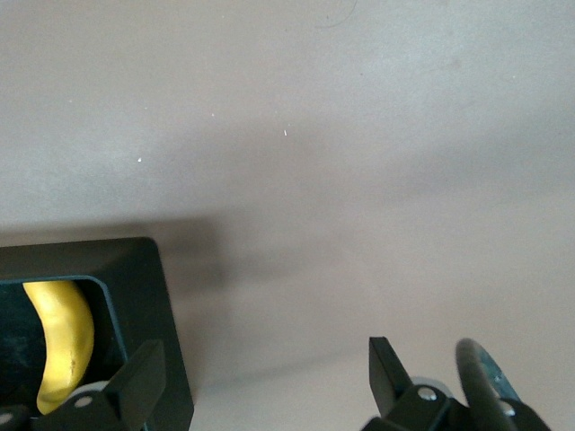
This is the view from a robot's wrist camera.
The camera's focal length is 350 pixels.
The lateral move that lines the hand up with the banana is 20 cm left.
The fingertips would draw even with the banana after a forward move of 15 cm.
